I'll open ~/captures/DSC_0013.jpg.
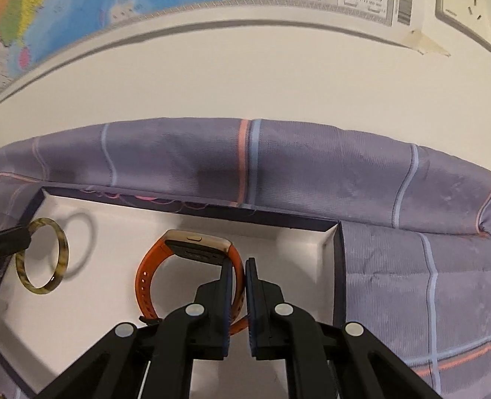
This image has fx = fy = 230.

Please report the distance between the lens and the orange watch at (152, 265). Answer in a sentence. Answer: The orange watch at (152, 265) is at a depth of 13.0 cm.
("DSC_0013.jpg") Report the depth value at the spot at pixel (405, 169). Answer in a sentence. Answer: The camera sees the spot at pixel (405, 169) at a depth of 18.5 cm.
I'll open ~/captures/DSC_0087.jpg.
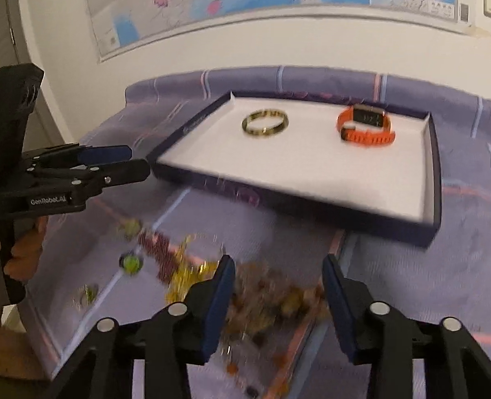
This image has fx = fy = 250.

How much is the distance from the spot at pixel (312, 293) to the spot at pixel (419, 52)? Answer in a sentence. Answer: distance from the spot at pixel (312, 293) to the spot at pixel (419, 52) is roughly 36.7 cm
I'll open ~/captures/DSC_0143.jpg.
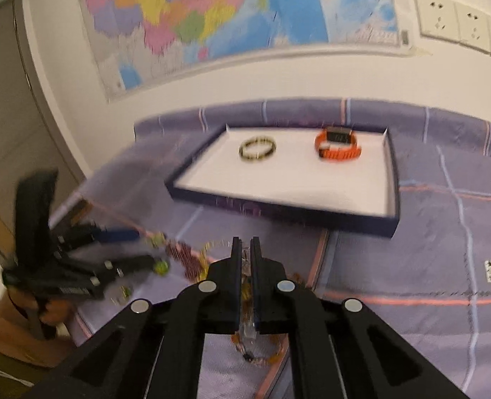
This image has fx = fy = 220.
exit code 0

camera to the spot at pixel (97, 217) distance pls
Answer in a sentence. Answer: The camera's distance to the spot at pixel (97, 217) comes out to 34.0 cm.
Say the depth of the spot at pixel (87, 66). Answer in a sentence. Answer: Along the camera's viewing axis, the spot at pixel (87, 66) is 58.2 cm out.
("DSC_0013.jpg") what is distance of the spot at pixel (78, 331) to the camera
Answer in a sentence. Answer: The estimated depth of the spot at pixel (78, 331) from the camera is 11.8 cm.
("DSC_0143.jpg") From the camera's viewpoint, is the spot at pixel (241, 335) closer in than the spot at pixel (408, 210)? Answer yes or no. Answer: Yes
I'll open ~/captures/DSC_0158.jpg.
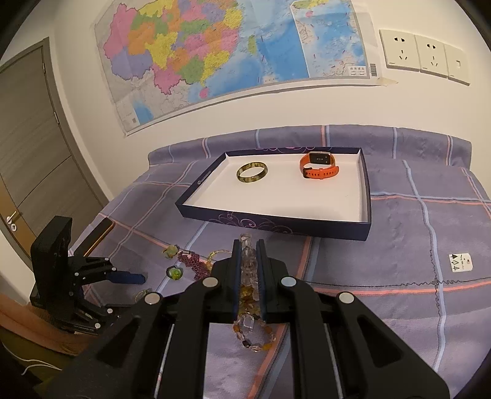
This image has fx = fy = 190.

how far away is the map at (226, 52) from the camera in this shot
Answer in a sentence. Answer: The map at (226, 52) has a depth from the camera of 35.1 cm.
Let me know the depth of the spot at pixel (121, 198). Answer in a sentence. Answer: Seen from the camera, the spot at pixel (121, 198) lies at a depth of 48.6 cm.
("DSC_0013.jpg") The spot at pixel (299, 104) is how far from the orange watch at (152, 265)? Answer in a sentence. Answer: Measured in 3D, the distance from the orange watch at (152, 265) to the spot at pixel (299, 104) is 17.6 cm.
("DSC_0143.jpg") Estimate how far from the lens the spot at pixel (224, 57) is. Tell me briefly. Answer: The spot at pixel (224, 57) sits 40.0 cm from the camera.
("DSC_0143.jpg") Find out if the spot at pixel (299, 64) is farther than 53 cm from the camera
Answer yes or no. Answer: No
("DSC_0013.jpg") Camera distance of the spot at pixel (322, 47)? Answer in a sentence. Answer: The spot at pixel (322, 47) lies at roughly 14.6 cm from the camera.
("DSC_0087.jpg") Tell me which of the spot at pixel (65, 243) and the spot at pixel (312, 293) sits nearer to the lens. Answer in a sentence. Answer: Comparing the spot at pixel (65, 243) with the spot at pixel (312, 293), the nearer to the camera is the spot at pixel (312, 293).
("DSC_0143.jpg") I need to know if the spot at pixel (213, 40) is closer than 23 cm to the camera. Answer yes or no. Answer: No
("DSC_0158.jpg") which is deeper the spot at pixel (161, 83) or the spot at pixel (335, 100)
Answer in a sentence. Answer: For the spot at pixel (161, 83) versus the spot at pixel (335, 100), the deeper object is the spot at pixel (161, 83).
